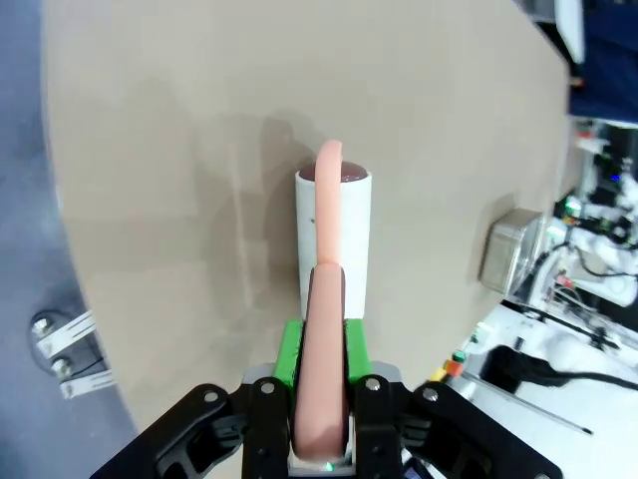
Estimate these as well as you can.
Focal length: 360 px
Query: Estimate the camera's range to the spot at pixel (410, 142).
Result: The spot at pixel (410, 142) is at a depth of 305 mm.
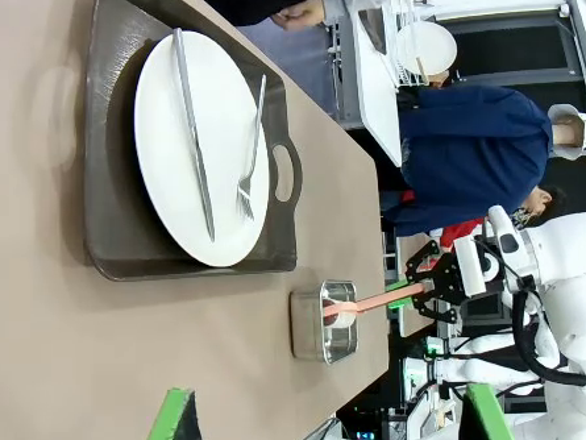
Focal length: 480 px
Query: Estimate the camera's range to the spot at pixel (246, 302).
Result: The spot at pixel (246, 302) is at a depth of 586 mm.
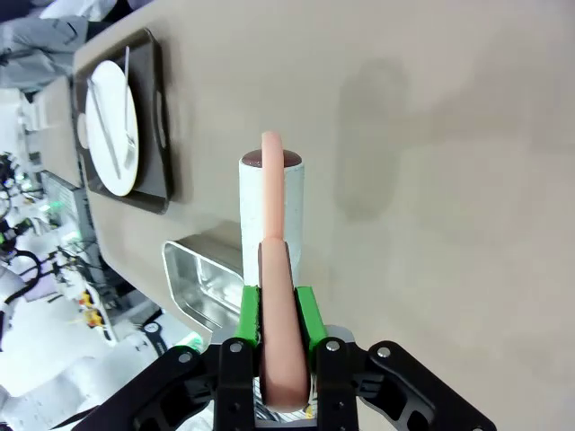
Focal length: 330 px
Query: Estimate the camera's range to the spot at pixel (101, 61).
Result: The spot at pixel (101, 61) is at a depth of 490 mm.
